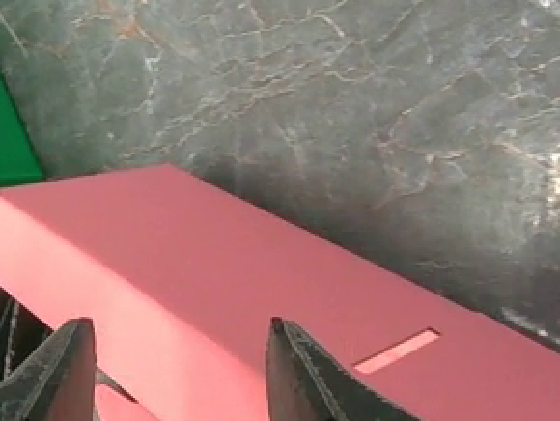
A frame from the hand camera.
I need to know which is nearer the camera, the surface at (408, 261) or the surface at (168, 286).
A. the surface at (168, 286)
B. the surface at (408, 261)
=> A
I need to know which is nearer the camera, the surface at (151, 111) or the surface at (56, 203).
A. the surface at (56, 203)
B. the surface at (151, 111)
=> A
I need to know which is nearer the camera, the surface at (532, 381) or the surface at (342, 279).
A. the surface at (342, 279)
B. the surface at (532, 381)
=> B
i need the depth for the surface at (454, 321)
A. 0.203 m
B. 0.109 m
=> A
